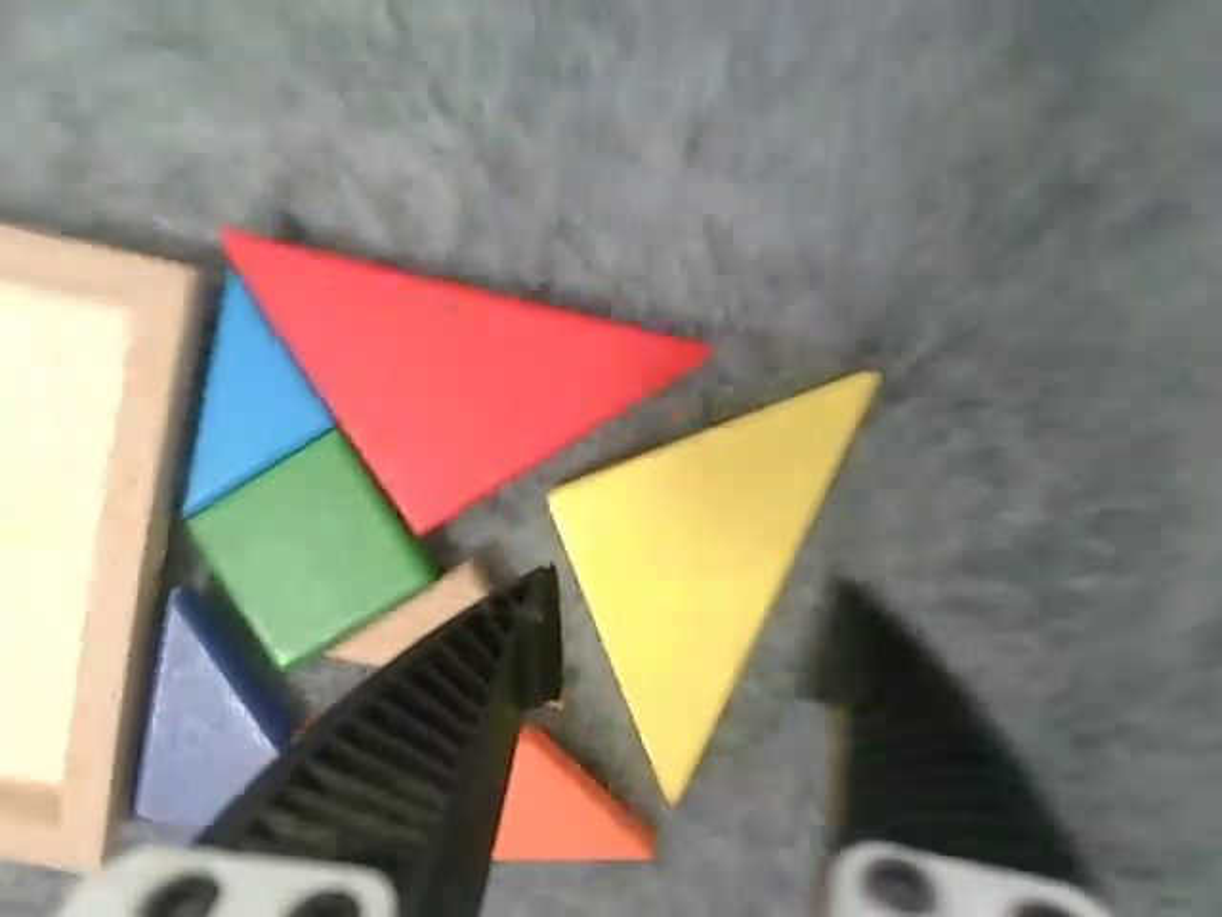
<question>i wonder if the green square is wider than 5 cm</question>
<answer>No</answer>
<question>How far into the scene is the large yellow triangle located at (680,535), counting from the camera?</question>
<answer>17.5 cm</answer>
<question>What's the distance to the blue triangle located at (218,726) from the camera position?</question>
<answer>17.4 cm</answer>
